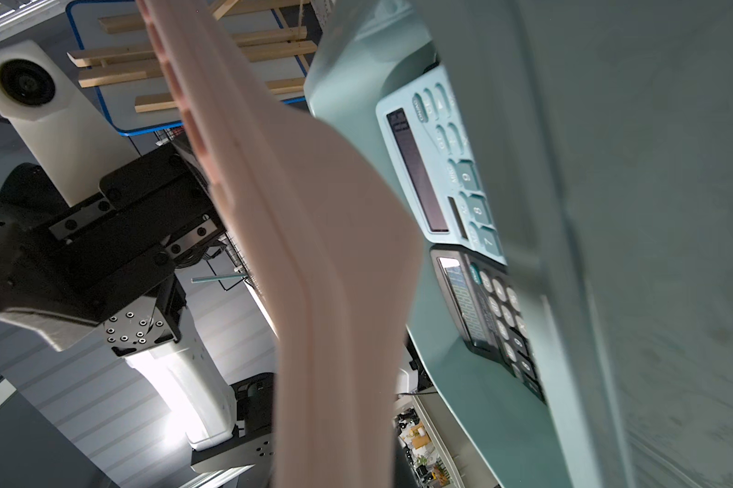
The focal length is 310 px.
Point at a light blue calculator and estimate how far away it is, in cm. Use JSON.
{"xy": [417, 114], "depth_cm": 20.5}
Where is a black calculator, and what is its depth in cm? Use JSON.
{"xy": [473, 277], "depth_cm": 24.8}
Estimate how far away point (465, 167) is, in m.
0.180
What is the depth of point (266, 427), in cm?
43.2
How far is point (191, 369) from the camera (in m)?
0.339
